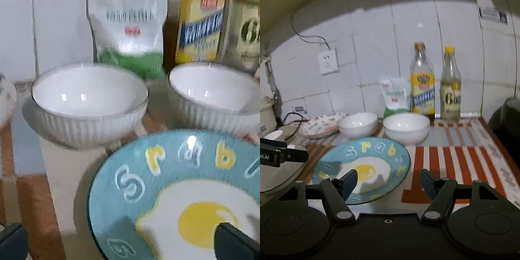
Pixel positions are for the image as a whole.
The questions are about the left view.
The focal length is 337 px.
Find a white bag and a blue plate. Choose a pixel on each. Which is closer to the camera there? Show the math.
White bag: pixel (127, 20), depth ≈ 44.8 cm
Blue plate: pixel (204, 186), depth ≈ 30.9 cm
Compare the depths: 30.9 < 44.8
Closer to the camera: blue plate
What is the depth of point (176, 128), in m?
0.394
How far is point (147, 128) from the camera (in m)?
0.391
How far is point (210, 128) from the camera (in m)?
0.333
